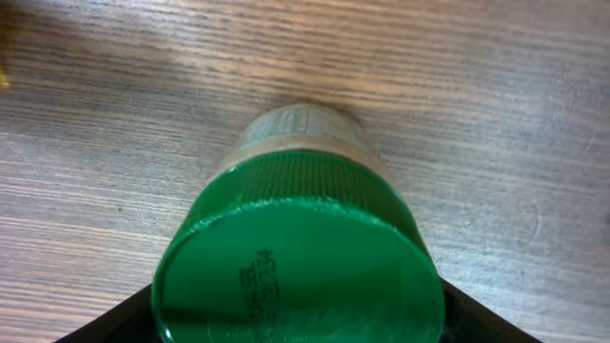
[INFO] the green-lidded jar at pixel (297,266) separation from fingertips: 0.037 metres
